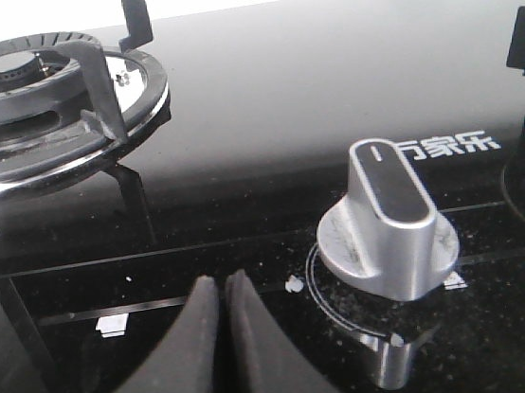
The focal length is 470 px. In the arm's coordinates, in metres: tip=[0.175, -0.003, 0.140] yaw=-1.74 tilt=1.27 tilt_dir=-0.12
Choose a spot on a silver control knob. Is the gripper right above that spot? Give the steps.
Silver control knob: pixel (385, 221)
Going straight down, the gripper lands at: (232, 377)
Offset right in the image ≈ 0.046 m
Offset up in the image ≈ 0.022 m
Image right, in the arm's axes = (cos(yaw), sin(yaw)) = (cos(-1.74), sin(-1.74)) = (-0.168, -0.986)
Image up, in the arm's axes = (-sin(yaw), cos(yaw)) = (0.986, -0.168)
Move = offset right * image right + offset up * image up = 0.046 * (-0.168, -0.986) + 0.022 * (0.986, -0.168) = (0.014, -0.049) m
Goal = tip + move = (0.175, -0.003) + (0.014, -0.049) = (0.189, -0.052) m
Length of the move = sqrt(0.014^2 + (-0.049)^2) = 0.051 m
Lined up (within 0.02 m)? 0.051 >= 0.02, so no
